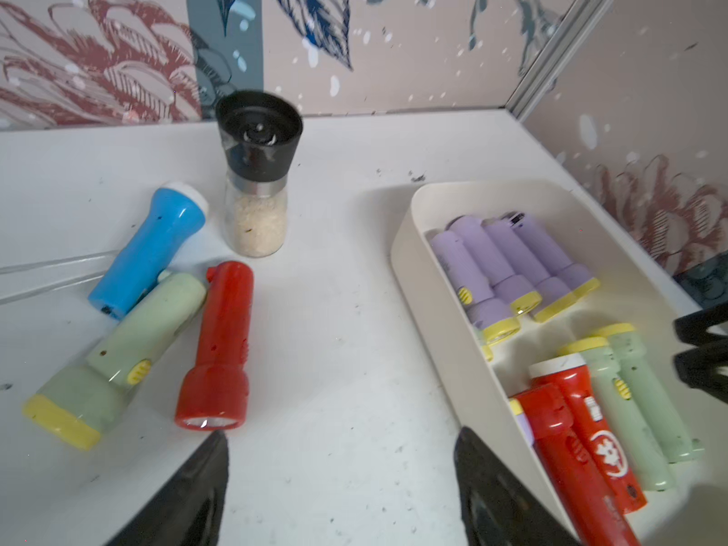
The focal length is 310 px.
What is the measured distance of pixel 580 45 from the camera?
600 millimetres

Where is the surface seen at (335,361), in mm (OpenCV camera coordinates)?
(-27, 74, 276)

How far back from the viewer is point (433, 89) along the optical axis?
0.578 meters

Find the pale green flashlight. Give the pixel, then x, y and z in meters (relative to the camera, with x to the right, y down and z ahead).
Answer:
[128, 350], at (-0.158, 0.049, 0.193)

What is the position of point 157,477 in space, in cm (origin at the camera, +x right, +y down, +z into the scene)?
(-13.8, 12.7, 19.5)

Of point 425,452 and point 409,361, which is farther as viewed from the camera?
point 409,361

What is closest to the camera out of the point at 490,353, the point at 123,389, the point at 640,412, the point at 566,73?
the point at 123,389

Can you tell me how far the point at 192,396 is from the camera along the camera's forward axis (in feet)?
0.626

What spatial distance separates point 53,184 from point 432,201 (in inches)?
15.04

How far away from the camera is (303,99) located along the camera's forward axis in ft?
1.519

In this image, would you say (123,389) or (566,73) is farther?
(566,73)

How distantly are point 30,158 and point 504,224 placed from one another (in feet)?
1.704

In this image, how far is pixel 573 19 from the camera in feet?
1.921

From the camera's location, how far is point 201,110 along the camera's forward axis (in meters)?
0.399

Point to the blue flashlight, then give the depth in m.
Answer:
[150,250], 0.233 m

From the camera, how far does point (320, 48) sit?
1.387 ft

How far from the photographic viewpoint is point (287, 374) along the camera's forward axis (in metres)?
0.256

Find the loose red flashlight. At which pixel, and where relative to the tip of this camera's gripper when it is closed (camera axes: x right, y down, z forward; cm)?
[219,340], offset (-9.8, -0.3, 12.1)

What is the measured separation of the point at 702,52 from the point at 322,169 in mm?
582

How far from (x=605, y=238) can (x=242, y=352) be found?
0.411 m
